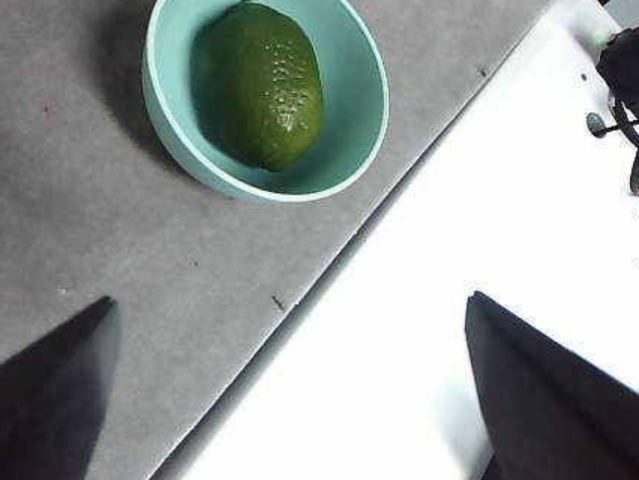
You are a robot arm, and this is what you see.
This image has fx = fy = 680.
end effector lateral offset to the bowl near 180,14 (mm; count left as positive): 55
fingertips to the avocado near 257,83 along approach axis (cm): 18.7
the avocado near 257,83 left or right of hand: left
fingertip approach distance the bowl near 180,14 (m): 0.216
